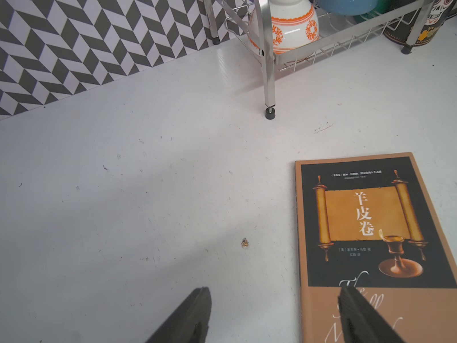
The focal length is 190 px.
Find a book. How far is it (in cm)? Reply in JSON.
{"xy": [373, 244], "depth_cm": 22.1}
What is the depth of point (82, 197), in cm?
29.2
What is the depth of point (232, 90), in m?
0.360
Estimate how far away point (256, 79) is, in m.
0.369
